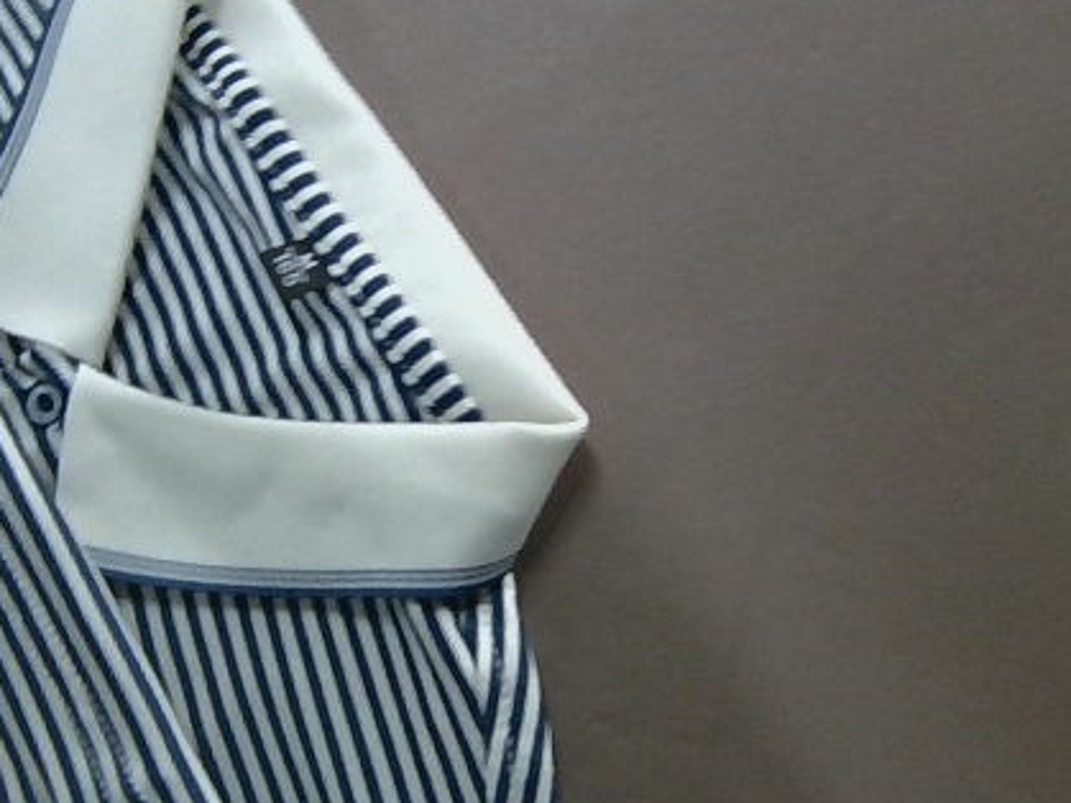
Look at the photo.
The collar near 177,492 is approximately 0.11 m in width.
Along the camera's viewing axis, the shirt near 126,436 is 0.29 m out.
Seen from the camera, the collar near 177,492 lies at a depth of 0.28 m.
